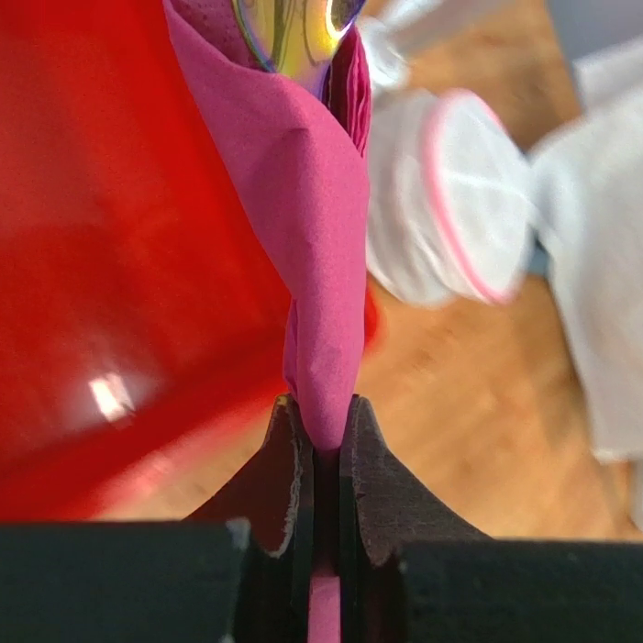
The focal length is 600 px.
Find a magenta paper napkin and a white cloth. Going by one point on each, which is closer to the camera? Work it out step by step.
Magenta paper napkin: pixel (310, 179), depth: about 10.2 cm
White cloth: pixel (448, 200), depth: about 41.3 cm
Compare the depths: 10.2 < 41.3
Closer to the camera: magenta paper napkin
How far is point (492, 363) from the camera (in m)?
0.56
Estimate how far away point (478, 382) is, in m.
0.55
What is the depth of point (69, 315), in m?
0.33
